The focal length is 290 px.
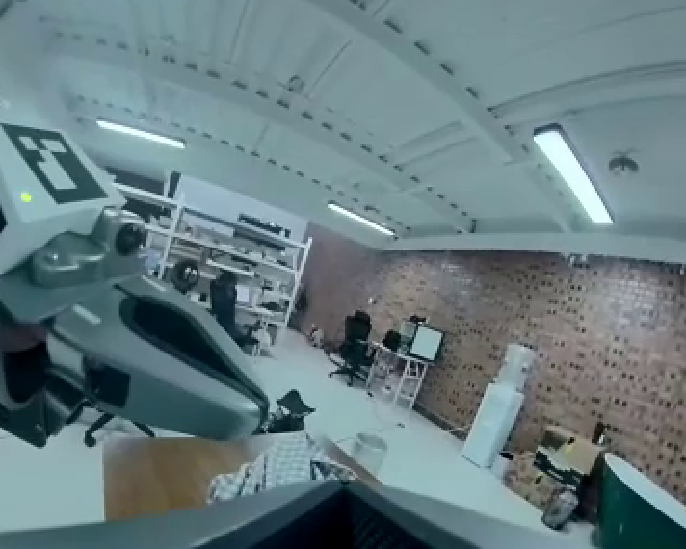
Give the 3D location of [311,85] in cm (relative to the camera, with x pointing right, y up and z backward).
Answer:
(-29.0, 174.3, -254.0)

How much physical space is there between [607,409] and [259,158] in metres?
5.127

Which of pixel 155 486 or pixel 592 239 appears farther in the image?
pixel 592 239

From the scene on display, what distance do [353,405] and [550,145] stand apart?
10.106 ft

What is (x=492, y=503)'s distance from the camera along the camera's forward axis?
5.366 ft

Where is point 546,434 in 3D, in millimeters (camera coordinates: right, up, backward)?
(1783, -1306, -1937)

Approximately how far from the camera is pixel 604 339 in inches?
82.79

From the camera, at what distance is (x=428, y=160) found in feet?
10.189

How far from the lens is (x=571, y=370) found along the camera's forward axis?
224.5 cm

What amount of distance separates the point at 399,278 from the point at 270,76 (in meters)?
3.490

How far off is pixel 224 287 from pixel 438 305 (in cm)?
283.6

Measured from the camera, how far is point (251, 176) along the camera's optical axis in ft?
14.241

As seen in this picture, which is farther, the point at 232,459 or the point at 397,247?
the point at 397,247

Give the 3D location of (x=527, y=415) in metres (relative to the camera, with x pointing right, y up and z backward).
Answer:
(1.900, -1.362, -2.417)

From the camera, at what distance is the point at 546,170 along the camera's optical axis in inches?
95.58

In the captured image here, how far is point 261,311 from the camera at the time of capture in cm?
388.2

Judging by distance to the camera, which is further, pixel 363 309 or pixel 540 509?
pixel 363 309

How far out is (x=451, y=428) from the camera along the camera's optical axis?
3035 millimetres

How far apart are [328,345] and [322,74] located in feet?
15.894

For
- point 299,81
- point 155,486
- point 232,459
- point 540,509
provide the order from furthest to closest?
1. point 299,81
2. point 540,509
3. point 232,459
4. point 155,486

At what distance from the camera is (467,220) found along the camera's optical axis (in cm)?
392.9

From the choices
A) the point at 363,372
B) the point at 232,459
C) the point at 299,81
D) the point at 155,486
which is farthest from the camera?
the point at 363,372

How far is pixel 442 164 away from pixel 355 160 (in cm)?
93.8
